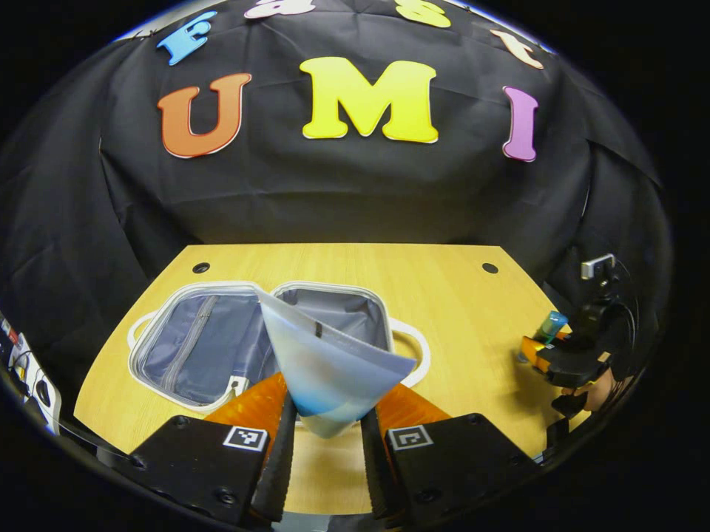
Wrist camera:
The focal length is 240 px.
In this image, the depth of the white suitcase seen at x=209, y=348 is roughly 28.5 cm.
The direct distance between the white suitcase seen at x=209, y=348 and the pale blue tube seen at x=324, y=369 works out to 30.9 cm.
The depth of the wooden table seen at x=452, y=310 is 45.4 cm.
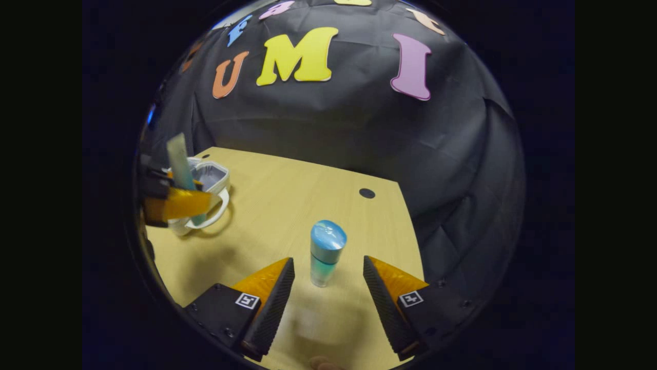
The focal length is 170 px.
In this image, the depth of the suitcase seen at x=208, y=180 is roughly 44.1 cm.
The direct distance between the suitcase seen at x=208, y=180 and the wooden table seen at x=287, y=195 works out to 27.4 cm.
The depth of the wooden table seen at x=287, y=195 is 48.5 cm.
